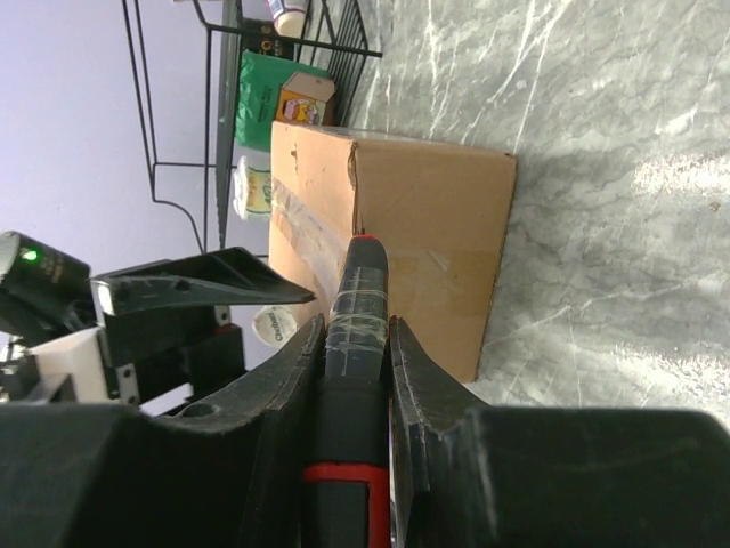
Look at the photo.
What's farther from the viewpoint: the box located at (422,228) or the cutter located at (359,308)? box
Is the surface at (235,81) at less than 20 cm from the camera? no
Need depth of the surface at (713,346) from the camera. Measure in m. 0.172
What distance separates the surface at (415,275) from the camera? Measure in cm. 26.7
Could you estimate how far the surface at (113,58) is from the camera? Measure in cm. 80.9
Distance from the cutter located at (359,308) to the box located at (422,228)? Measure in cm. 14.0
